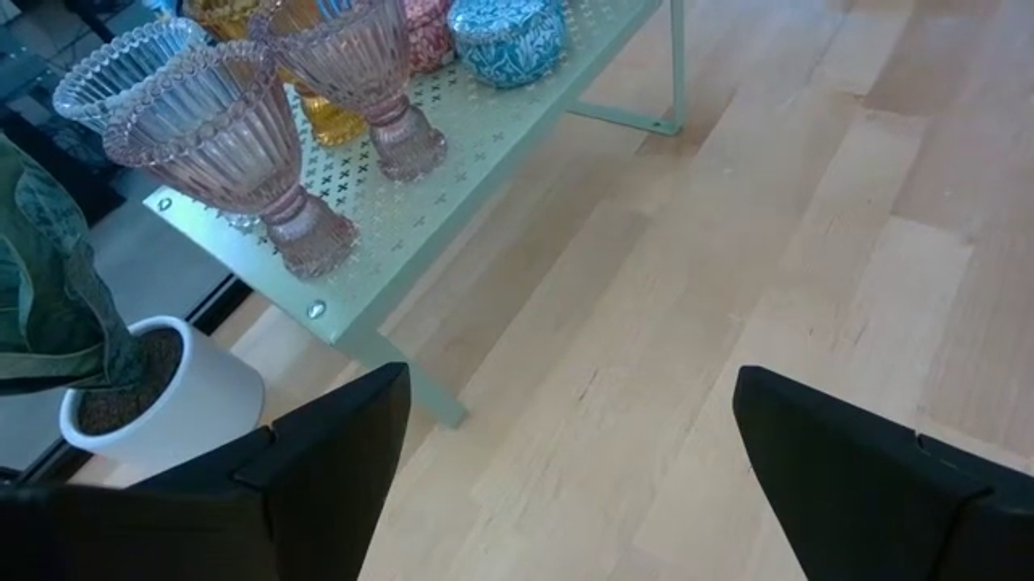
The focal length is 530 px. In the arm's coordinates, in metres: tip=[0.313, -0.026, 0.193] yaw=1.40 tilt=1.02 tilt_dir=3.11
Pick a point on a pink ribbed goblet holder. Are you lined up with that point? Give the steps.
Pink ribbed goblet holder: pixel (202, 129)
Going straight down, the gripper lands at: (628, 569)
Error right in the image ≈ -0.123 m
Error up in the image ≈ 0.107 m
Image right, in the arm's axes = (cos(yaw), sin(yaw)) = (cos(1.40), sin(1.40)) = (0.170, 0.985)
Image up, in the arm's axes = (-sin(yaw), cos(yaw)) = (-0.985, 0.170)
Move = error right · image right + error up · image up = -0.123 · (0.170, 0.985) + 0.107 · (-0.985, 0.170) = (-0.126, -0.103) m
Goal = tip + move = (0.313, -0.026) + (-0.126, -0.103) = (0.187, -0.129) m
Length of the move = √((-0.126)² + (-0.103)²) = 0.163 m
Lined up (within 0.02 m)? 0.163 ≥ 0.02, so no
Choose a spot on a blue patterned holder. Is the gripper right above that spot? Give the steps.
Blue patterned holder: pixel (508, 31)
Going straight down, the gripper lands at: (628, 569)
Error right in the image ≈ -0.025 m
Error up in the image ≈ 0.219 m
Image right, in the arm's axes = (cos(yaw), sin(yaw)) = (cos(1.40), sin(1.40)) = (0.170, 0.985)
Image up, in the arm's axes = (-sin(yaw), cos(yaw)) = (-0.985, 0.170)
Move = error right · image right + error up · image up = -0.025 · (0.170, 0.985) + 0.219 · (-0.985, 0.170) = (-0.220, 0.013) m
Goal = tip + move = (0.313, -0.026) + (-0.220, 0.013) = (0.093, -0.013) m
Length of the move = √((-0.220)² + 0.013²) = 0.220 m
Lined up (within 0.02 m)? 0.220 ≥ 0.02, so no
